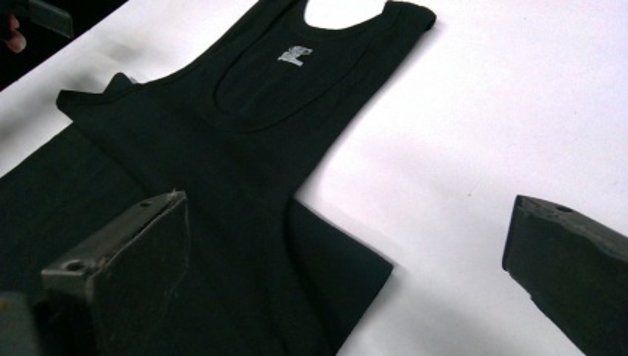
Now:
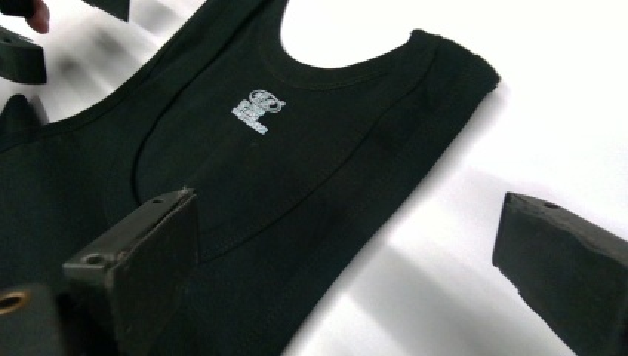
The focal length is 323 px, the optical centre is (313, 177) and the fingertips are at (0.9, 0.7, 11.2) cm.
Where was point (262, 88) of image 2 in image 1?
[297, 44]
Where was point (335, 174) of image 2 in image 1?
[341, 79]
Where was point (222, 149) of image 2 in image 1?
[274, 76]
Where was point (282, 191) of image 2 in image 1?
[314, 89]
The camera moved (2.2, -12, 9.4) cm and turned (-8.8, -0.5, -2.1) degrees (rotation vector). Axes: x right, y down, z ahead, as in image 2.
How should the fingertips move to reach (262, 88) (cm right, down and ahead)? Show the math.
Match in image 1: (297, 44)
Lens distortion: small
With the camera's turn undone = (297, 44) rotated by (8.8, 0.5, 2.1) degrees = (305, -19)
Disparity in y = -19 − 88 = -107 px
Pixels from centre = -19 − 177 = -196 px
Depth = (focal length × move down − pixels from centre × move ahead) / disparity = (323 × (-12) − (-196) × 9.4) / (-107) = (-3876 − (-1842.4)) / (-107) = -2033.6 / (-107) = 19.0 cm
Right of the camera = (x − centre x) × depth / focal length = (262 − 313) × 19.0 / 323 = -3.0 cm
Down from the camera = (y − centre y) × depth / focal length = (88 − 177) × 19.0 / 323 = -5.2 cm
Offset = (right, down, depth) − fingertips = (-3.0, -5.2, 19.0) − (0.9, 0.7, 11.2) = (-3.9, -5.9, 7.8) cm
Between the fingers? no
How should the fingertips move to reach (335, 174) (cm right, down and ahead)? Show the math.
Match in image 1: (341, 79)
Lens distortion: small
With the camera's turn undone = (341, 79) rotated by (8.8, 0.5, 2.1) degrees = (350, 23)
Disparity in y = 23 − 174 = -151 px
Pixels from centre = 23 − 177 = -154 px
Depth = (focal length × move down − pixels from centre × move ahead) / disparity = (323 × (-12) − (-154) × 9.4) / (-151) = (-3876 − (-1447.6)) / (-151) = -2428.4 / (-151) = 16.1 cm
Right of the camera = (x − centre x) × depth / focal length = (335 − 313) × 16.1 / 323 = 1.1 cm
Down from the camera = (y − centre y) × depth / focal length = (174 − 177) × 16.1 / 323 = -0.1 cm
Offset = (right, down, depth) − fingertips = (1.1, -0.1, 16.1) − (0.9, 0.7, 11.2) = (0.2, -0.8, 4.9) cm
Between the fingers? no
